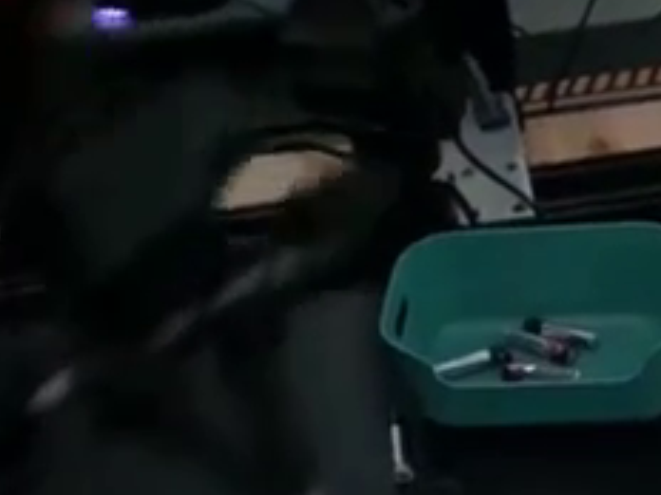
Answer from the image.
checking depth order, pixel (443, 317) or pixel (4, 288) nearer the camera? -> pixel (443, 317)
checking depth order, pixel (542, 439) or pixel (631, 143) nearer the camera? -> pixel (542, 439)
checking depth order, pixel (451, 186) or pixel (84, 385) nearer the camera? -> pixel (84, 385)
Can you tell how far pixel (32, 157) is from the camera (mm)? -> 342
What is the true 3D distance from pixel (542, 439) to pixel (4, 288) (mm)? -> 388
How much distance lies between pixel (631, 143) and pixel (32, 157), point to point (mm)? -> 472
